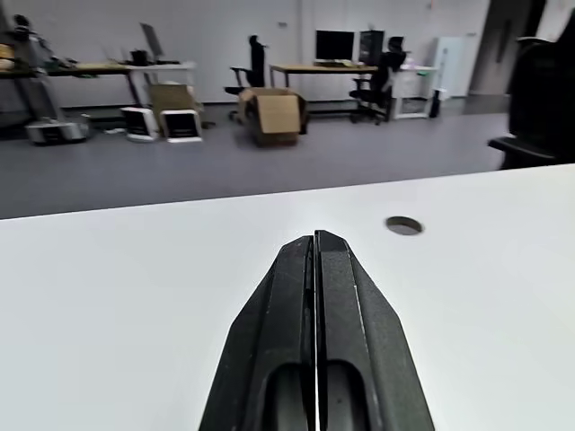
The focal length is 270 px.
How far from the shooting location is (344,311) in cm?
6.2

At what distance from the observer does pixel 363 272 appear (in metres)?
0.07

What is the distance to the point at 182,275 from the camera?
0.31m

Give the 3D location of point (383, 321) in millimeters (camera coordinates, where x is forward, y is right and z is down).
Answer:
(61, 19, 20)

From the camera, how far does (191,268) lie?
12.57 inches

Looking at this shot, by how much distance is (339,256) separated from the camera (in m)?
0.08

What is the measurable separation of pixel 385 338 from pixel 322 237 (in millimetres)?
35

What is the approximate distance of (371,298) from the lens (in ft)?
0.21

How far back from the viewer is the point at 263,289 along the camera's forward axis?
0.228 feet

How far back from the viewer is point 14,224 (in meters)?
0.38

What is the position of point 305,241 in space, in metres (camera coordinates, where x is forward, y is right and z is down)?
(0.089, 0.003, 0.004)

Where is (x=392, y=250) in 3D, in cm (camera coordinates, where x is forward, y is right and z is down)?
(34.9, 12.4, 2.6)

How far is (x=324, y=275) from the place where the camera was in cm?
6.9
